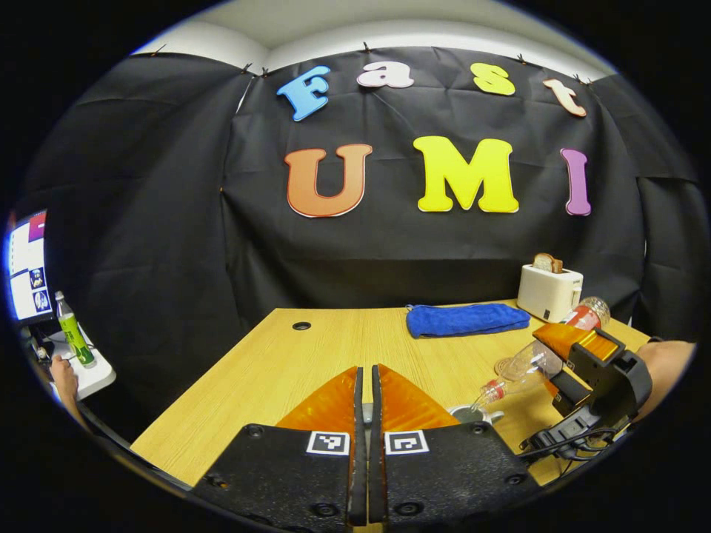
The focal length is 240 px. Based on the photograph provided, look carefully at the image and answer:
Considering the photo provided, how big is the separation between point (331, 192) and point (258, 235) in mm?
303

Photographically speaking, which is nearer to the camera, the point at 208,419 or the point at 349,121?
the point at 208,419

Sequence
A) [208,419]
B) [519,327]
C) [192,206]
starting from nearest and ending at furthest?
[208,419] < [519,327] < [192,206]

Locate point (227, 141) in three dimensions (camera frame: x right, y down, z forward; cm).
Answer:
(-51.5, -56.2, 71.6)

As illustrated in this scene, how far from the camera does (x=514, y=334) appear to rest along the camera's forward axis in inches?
18.47

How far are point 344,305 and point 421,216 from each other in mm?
408

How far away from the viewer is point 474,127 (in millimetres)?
613

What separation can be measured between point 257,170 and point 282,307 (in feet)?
1.877

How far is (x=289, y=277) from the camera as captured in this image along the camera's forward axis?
779 mm

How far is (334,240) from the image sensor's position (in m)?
0.735

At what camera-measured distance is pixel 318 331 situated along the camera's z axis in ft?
1.919

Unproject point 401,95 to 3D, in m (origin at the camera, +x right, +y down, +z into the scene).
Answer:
(0.158, -0.727, 0.647)

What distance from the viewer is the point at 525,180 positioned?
1.943 feet

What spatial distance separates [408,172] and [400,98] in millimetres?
365

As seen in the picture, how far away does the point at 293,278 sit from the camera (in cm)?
77.7

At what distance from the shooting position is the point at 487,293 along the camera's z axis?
0.683 metres

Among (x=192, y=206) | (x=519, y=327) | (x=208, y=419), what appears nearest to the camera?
(x=208, y=419)

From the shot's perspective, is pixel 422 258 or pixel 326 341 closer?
pixel 326 341

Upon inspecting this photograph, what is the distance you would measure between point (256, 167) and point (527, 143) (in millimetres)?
994

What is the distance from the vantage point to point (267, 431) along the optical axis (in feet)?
0.210

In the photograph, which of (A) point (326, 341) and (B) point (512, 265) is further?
(B) point (512, 265)

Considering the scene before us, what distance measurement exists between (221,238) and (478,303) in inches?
36.13

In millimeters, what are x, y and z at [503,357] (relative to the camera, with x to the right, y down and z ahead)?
(302, 212, 385)
